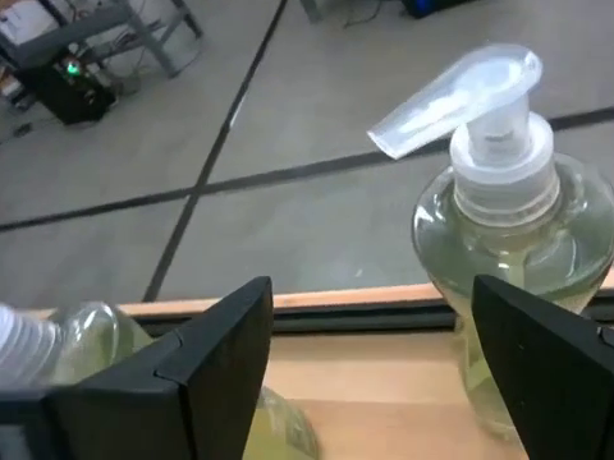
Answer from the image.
- Q: in the gripper's frame, how should the end effector translate to align with the soap bottle near (5,349), in mm? Write numbers in words.
- left by one hundred twenty-four millimetres / down by thirty-two millimetres
- Tell me how far into the scene the soap bottle near (5,349) sits, measured from the camera. In mm, please. Write numbers in words.
- one hundred thirty-eight millimetres
